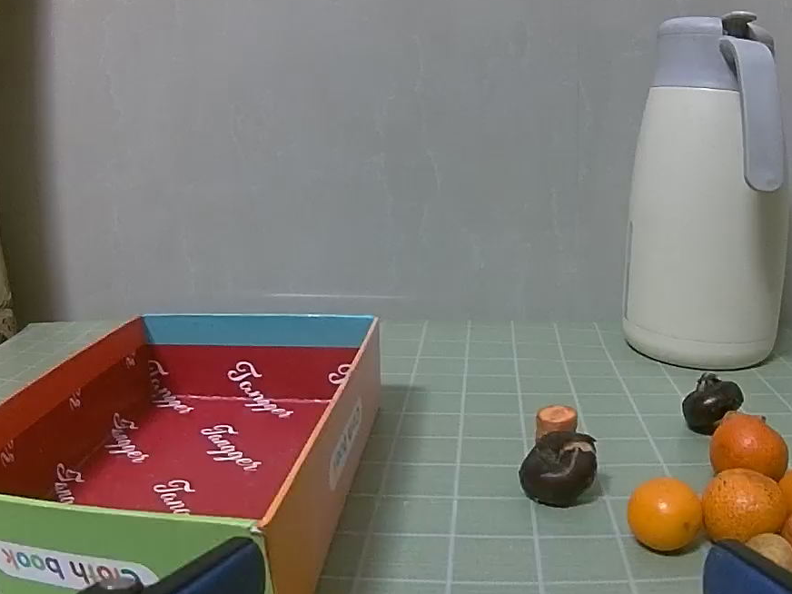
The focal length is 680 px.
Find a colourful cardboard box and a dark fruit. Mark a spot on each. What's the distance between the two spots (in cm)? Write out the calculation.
Colourful cardboard box: pixel (183, 434), depth ≈ 36.7 cm
Dark fruit: pixel (713, 397), depth ≈ 38.1 cm
Difference in the image plane ≈ 31.0 cm
Depth difference = 38.1 − 36.7 = 1.4 cm
Distance = √(difference in the image plane² + depth difference²) = √(31.0² + 1.4²) = 31.0 cm
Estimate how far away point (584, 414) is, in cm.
41.8
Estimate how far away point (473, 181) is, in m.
0.600
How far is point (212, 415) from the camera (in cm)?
39.6
